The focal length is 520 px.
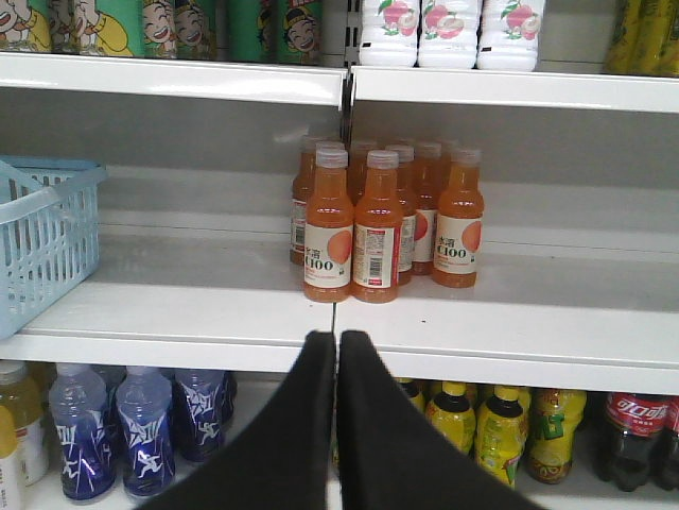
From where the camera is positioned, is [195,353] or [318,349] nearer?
[318,349]

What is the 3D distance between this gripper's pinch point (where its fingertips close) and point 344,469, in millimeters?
32

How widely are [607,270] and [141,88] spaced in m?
0.73

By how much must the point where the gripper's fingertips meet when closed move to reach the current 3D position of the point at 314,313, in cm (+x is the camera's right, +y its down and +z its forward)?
(-2.9, 6.4, 54.3)

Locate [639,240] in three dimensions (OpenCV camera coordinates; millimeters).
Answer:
(508, 2, 895)

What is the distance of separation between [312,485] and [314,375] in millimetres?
32

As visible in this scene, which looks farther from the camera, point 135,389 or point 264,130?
point 264,130

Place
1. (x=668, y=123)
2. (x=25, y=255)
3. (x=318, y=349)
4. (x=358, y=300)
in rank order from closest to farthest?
(x=318, y=349), (x=25, y=255), (x=358, y=300), (x=668, y=123)

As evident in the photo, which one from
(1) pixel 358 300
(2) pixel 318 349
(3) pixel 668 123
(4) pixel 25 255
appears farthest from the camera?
(3) pixel 668 123

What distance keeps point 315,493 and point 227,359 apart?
553mm

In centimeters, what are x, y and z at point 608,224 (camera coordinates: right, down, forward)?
(45.4, -2.4, 89.1)

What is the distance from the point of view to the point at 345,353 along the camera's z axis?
10.4cm

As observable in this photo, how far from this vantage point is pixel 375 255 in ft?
2.21

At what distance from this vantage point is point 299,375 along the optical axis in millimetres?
95

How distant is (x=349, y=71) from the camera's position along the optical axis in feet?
1.64

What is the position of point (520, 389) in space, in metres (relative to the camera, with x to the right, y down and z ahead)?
(0.242, 0.199, 0.702)

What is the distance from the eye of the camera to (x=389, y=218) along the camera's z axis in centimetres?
66.3

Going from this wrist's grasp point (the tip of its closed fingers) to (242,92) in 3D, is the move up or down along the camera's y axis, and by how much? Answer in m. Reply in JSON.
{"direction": "up", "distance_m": 0.168}

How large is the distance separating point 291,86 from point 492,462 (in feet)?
1.79

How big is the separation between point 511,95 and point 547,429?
522mm

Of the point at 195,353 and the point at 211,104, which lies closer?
the point at 195,353

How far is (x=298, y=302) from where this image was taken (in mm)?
690

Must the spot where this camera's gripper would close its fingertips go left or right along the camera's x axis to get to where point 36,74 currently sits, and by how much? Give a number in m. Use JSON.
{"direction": "left", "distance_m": 0.279}

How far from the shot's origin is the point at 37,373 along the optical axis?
763 millimetres

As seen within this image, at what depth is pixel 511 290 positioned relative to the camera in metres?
0.76

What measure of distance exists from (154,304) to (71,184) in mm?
175

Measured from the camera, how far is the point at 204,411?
2.585ft
